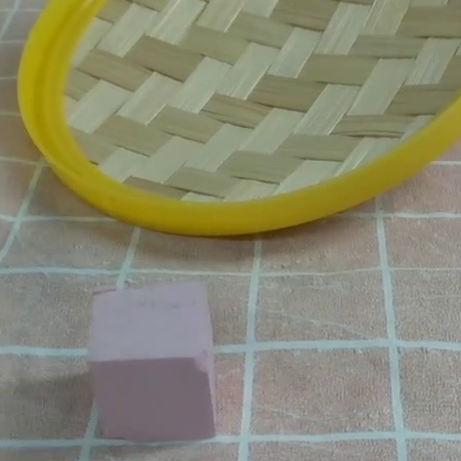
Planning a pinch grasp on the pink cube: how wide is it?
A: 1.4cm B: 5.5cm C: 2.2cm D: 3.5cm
D
